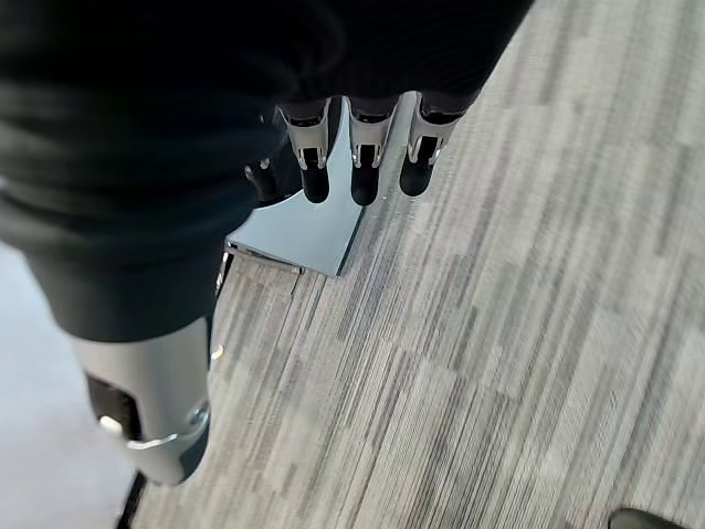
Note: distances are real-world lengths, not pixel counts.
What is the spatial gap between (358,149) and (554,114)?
674 millimetres

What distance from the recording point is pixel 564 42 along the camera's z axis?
0.702 meters

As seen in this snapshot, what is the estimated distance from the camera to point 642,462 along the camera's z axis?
465mm

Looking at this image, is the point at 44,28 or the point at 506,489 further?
the point at 506,489

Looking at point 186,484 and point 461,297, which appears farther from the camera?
point 186,484

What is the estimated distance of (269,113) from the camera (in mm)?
68

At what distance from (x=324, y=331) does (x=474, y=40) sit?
0.810 metres

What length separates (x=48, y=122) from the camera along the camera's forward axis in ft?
0.149

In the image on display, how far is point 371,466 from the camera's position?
691 mm

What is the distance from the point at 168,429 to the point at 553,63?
87.3 centimetres

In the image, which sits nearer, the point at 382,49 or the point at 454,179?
the point at 382,49

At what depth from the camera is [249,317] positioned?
1.027 metres

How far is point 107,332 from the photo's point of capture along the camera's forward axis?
0.061m

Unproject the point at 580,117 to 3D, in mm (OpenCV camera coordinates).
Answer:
(404, -260, 645)

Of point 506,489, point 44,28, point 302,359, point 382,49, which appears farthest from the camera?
point 302,359

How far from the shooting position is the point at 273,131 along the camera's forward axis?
0.071m

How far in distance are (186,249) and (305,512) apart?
899 mm

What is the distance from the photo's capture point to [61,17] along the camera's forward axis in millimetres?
39

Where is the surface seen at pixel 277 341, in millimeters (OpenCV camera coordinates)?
(-207, 215, 934)

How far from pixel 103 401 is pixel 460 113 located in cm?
12.3

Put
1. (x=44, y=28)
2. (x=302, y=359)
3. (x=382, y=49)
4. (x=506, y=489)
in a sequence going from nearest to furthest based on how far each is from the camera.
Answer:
(x=44, y=28) < (x=382, y=49) < (x=506, y=489) < (x=302, y=359)

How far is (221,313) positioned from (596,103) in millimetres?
1075

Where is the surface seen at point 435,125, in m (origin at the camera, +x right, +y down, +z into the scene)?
(0.029, -0.048, 0.123)
